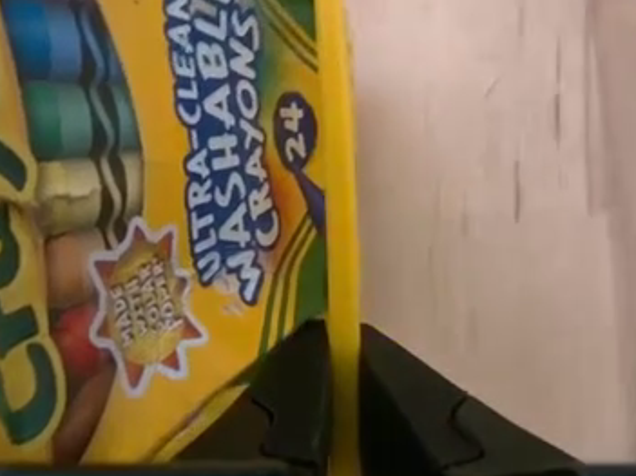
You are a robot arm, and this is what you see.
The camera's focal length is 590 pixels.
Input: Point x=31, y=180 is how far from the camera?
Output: approx. 6.9 centimetres
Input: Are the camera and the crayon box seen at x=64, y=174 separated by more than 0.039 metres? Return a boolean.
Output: true
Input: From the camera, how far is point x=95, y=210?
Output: approx. 7.6 centimetres
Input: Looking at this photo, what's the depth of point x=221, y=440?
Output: approx. 6.3 centimetres
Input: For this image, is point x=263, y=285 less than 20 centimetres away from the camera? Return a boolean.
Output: true
